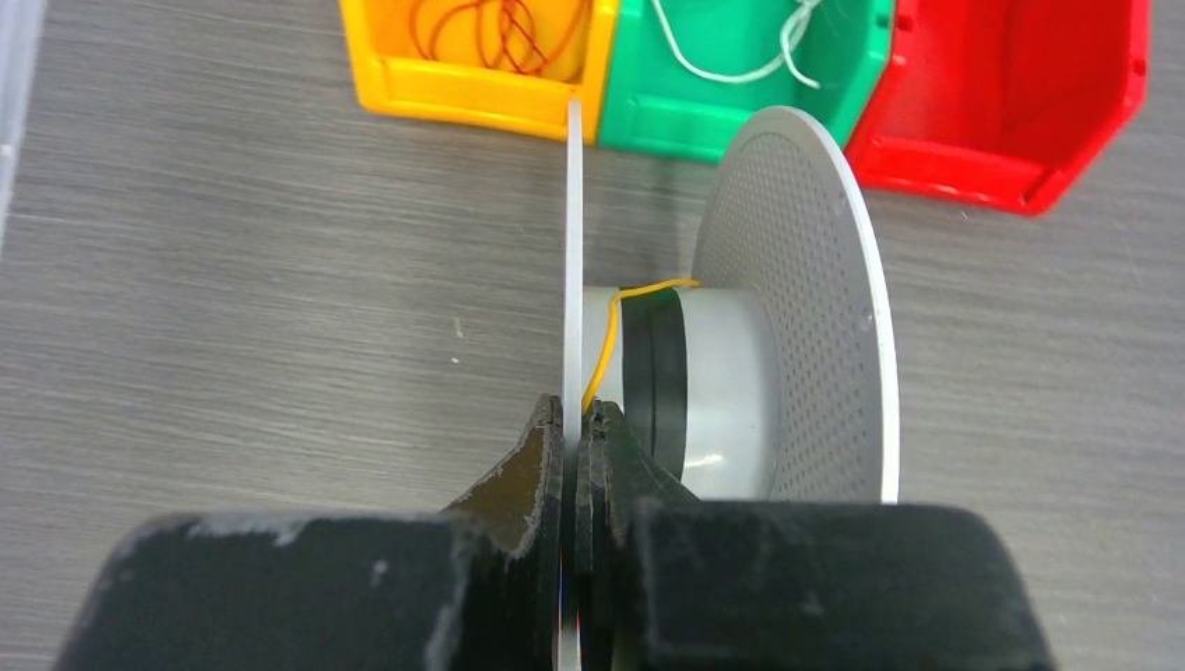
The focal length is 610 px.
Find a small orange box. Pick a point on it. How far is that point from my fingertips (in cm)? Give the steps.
Where the fingertips would meet: at (579, 411), depth: about 14.9 cm
Small orange box: at (446, 90), depth: about 29.0 cm
Ahead = object depth - fingertip depth = 29.0 - 14.9 = 14.1 cm
Right of the fingertips: about -6.7 cm
Down from the fingertips: about -13.8 cm
Distance = sqrt(ahead^2 + right^2 + down^2) = sqrt(14.1^2 + (-6.7)^2 + (-13.8)^2) = 20.8 cm
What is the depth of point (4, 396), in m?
0.310
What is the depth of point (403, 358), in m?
0.323
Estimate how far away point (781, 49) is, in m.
0.313
